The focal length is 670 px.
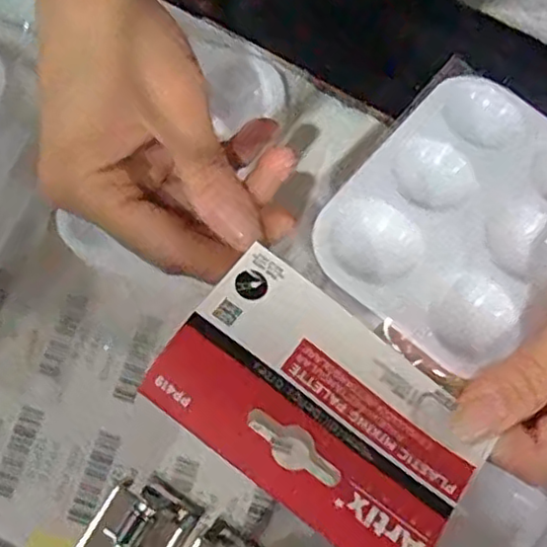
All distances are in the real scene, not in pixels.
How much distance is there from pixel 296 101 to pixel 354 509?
0.771 ft

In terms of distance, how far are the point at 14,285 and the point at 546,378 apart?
24.7 centimetres

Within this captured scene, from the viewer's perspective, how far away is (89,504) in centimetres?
31.1

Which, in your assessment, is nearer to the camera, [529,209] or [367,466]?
[367,466]

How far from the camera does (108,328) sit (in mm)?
332

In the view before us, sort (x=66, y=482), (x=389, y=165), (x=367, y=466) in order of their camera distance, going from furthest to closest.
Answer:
(x=66, y=482), (x=389, y=165), (x=367, y=466)

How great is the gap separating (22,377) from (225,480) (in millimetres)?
112

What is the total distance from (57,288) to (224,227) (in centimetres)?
13.6

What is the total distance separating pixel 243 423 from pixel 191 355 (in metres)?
0.026

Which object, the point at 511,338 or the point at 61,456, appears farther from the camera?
the point at 61,456

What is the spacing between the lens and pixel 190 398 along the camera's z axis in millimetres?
205

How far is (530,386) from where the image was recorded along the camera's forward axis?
20.9 centimetres

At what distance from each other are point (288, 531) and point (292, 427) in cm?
12.1

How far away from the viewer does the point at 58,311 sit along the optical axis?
1.093ft

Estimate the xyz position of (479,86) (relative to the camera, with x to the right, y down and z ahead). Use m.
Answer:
(0.085, -0.077, 0.281)

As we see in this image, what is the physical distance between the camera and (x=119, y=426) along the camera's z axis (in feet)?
1.060

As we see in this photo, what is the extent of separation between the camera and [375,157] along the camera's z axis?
256 mm

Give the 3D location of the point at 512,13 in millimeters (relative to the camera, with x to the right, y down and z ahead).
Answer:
(121, -131, 347)

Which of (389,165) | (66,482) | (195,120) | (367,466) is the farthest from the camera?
(66,482)

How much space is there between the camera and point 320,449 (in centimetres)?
20.0

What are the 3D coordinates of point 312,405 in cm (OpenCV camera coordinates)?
(1.2, 4.1, 20.5)

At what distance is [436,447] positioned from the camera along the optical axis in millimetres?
209

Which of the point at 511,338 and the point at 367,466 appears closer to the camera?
the point at 367,466
